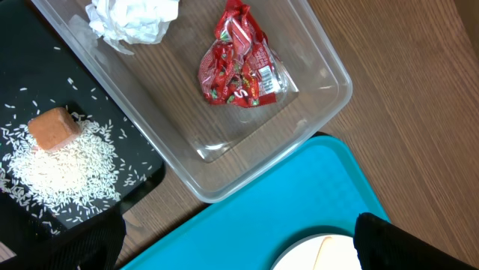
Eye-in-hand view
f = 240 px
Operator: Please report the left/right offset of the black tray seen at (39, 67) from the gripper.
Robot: 22.7 cm to the left
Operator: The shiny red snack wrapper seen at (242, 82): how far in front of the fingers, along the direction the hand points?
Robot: 21.5 cm
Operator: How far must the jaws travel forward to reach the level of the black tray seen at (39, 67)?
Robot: 20.7 cm
